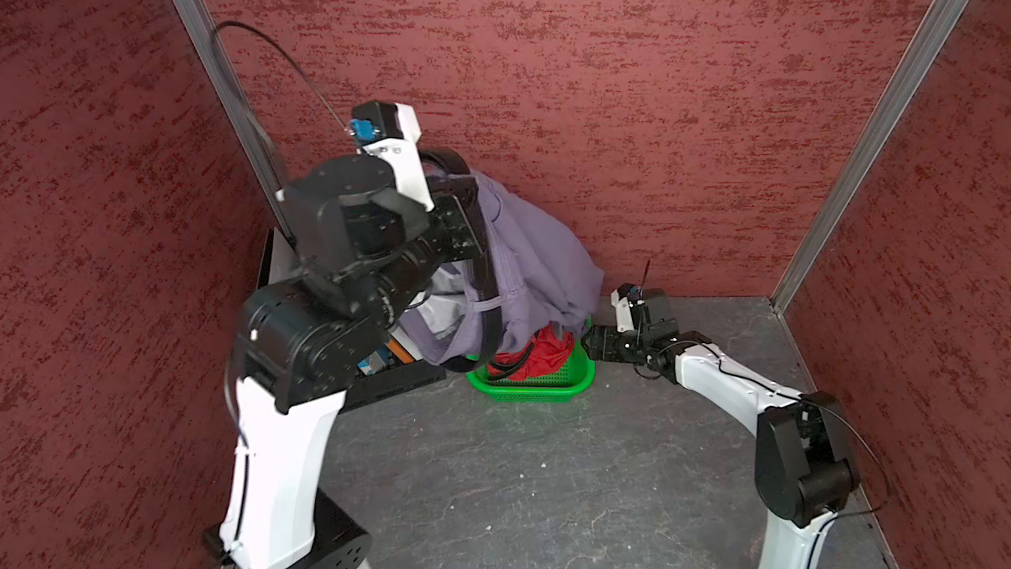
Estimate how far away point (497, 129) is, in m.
0.915
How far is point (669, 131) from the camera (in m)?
0.918
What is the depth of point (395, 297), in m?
0.366
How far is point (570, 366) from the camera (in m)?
1.092
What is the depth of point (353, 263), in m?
0.334
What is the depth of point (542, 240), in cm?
69.5
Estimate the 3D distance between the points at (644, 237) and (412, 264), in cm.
84.1
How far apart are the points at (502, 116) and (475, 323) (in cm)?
52.2
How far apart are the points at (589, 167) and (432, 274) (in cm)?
67.6
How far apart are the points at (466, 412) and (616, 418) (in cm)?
32.2
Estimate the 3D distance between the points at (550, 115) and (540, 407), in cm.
58.0
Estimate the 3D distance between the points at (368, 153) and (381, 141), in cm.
1.6
